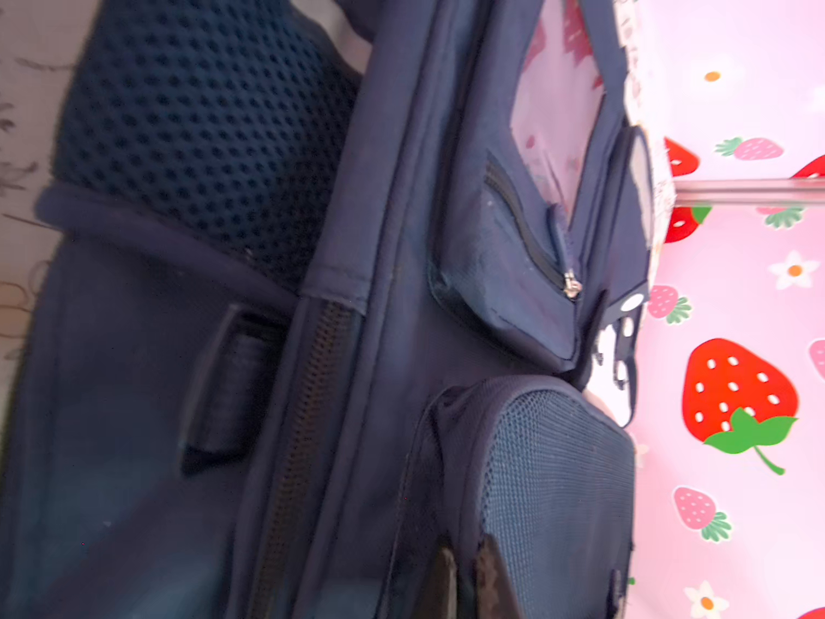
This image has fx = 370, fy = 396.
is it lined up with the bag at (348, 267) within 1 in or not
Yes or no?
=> no
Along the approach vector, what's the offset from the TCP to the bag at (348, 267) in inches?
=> roughly 0.8 in
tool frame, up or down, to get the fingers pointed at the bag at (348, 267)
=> up
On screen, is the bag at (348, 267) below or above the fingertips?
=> above
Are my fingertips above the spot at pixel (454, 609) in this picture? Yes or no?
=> yes
